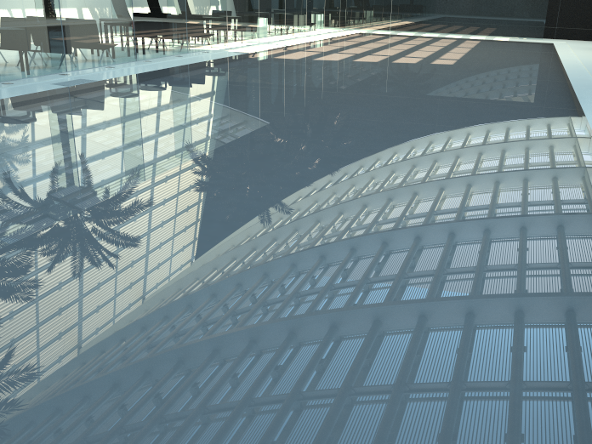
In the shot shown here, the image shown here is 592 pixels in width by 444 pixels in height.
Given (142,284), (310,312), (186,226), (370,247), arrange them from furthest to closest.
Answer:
(186,226) → (370,247) → (142,284) → (310,312)

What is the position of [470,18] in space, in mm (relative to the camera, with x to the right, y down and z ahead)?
(8063, -9223, 35542)

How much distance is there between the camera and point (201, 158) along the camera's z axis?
8.17m

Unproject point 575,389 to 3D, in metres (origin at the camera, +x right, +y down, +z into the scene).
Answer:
(1.32, 0.79, 3.37)

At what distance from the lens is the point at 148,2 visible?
18.3m

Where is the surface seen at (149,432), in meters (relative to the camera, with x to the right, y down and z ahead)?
(-0.60, 0.86, 2.98)

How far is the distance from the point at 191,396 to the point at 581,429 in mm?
1714

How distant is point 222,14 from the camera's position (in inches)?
888

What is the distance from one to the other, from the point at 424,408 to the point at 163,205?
369 centimetres

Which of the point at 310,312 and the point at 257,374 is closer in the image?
the point at 257,374

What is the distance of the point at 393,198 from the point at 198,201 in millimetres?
1726

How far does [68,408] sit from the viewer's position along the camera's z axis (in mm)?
3161

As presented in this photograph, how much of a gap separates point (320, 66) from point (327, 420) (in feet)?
53.6

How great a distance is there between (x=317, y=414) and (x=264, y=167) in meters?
4.90

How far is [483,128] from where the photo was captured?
419 inches

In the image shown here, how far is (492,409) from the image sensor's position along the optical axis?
319cm

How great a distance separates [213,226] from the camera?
19.0ft

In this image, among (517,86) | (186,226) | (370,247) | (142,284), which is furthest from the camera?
(517,86)

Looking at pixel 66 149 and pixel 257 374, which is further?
pixel 66 149

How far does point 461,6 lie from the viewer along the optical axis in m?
35.5

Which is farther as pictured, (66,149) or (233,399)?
(66,149)

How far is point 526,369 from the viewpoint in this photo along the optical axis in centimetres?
357

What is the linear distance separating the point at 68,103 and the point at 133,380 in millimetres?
9017
